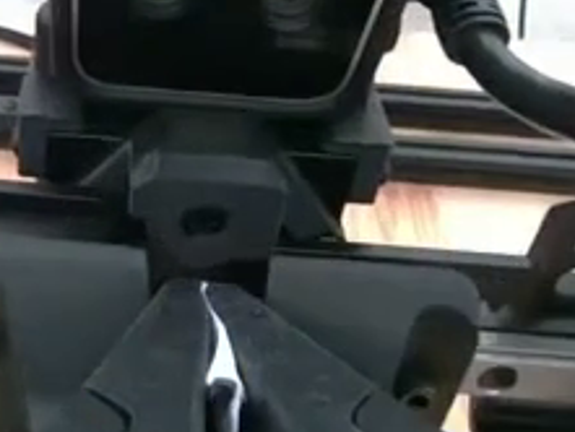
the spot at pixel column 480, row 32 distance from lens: 135 millimetres
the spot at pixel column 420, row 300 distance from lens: 137 millimetres
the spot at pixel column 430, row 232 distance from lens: 481 millimetres
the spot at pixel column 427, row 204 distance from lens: 501 millimetres
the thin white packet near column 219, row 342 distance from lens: 88 millimetres
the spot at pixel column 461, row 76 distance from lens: 593 millimetres
